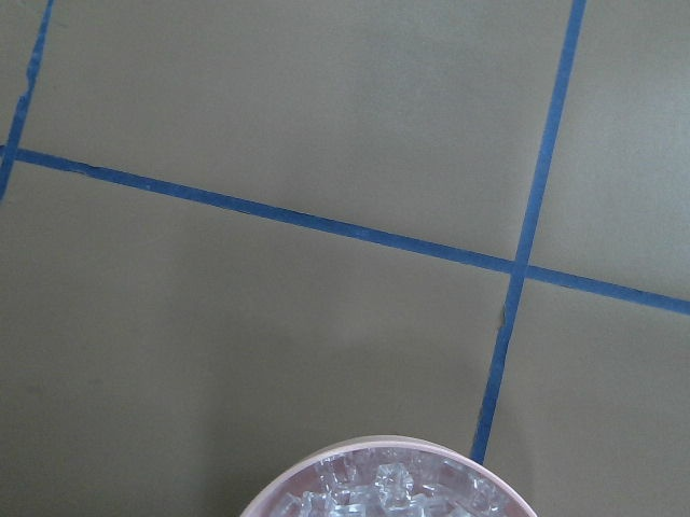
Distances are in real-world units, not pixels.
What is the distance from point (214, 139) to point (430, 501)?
29.9 centimetres

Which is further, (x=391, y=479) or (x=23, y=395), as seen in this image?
(x=23, y=395)

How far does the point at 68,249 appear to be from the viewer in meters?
0.385

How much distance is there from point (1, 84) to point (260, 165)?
21.7 centimetres

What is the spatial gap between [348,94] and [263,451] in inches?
11.04

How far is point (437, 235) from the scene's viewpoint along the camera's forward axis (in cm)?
37.9

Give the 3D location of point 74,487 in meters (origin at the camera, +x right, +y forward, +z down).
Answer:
(-0.205, 0.375, 0.174)

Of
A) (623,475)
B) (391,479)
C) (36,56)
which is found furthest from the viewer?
(36,56)

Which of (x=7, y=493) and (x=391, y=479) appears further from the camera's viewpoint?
(x=7, y=493)

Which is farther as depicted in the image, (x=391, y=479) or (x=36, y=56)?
(x=36, y=56)

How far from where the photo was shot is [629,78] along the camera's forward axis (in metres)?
0.383

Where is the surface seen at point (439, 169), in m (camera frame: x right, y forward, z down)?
(0.071, 0.382, -0.067)

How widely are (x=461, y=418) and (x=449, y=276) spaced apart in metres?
0.106

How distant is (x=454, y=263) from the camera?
0.378 meters

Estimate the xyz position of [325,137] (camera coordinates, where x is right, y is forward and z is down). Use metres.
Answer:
(-0.017, 0.386, -0.093)

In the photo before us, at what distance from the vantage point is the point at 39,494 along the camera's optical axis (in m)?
0.375

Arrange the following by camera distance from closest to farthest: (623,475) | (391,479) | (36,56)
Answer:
(391,479) < (623,475) < (36,56)

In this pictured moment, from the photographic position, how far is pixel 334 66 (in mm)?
388

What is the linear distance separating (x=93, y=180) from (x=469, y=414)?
339 millimetres

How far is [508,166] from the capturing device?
1.250ft

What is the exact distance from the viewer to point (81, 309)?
1.255 ft

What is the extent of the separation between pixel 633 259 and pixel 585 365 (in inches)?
3.47

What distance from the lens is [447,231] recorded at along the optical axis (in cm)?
37.9
